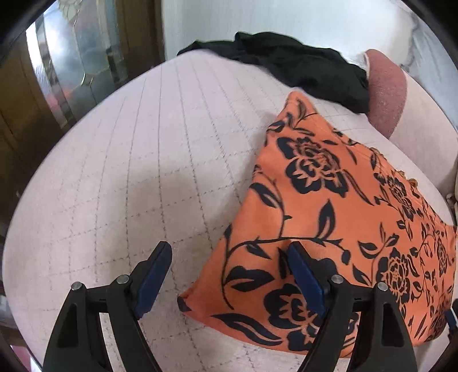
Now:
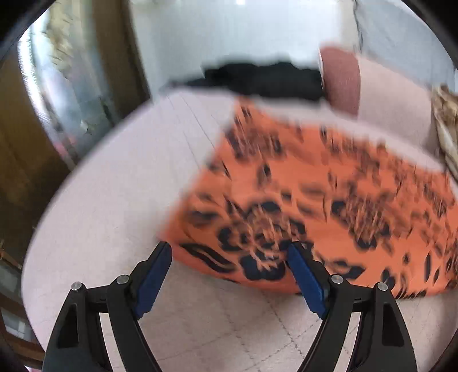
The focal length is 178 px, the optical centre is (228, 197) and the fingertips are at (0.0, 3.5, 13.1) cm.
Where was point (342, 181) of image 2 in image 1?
[389, 229]
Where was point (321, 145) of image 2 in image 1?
[371, 171]
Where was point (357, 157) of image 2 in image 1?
[398, 195]
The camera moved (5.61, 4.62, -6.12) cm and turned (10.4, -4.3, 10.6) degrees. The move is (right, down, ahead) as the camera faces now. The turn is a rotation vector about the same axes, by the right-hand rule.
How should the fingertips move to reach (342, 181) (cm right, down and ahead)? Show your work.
In image 1: (389, 229)
Lens distortion: too large to triangulate
Depth by eye: about 16.8 cm
Right of the camera: about 12.6 cm
Down from the camera: about -1.7 cm
Offset = (right, down, depth) - fingertips = (12.6, -1.7, 16.8) - (0.0, 3.5, 13.1) = (12.6, -5.2, 3.7) cm
If I closed now, would that point be between the fingertips? no
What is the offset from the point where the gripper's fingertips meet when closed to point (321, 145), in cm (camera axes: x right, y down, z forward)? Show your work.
In image 1: (371, 171)
Lens distortion: too large to triangulate
Depth by eye: about 21.5 cm
Right of the camera: about 12.8 cm
Down from the camera: about -7.1 cm
Offset = (right, down, depth) - fingertips = (12.8, -7.1, 21.5) - (0.0, 3.5, 13.1) = (12.8, -10.6, 8.4) cm
If I closed now, would that point be between the fingertips? no
